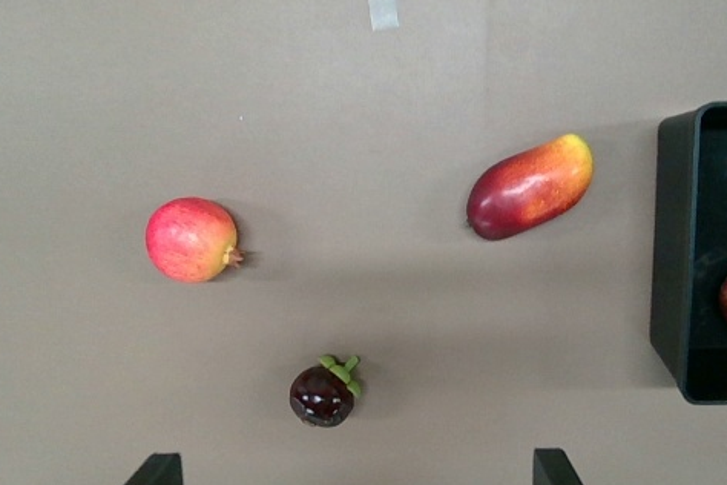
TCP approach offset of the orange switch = Orange switch not found
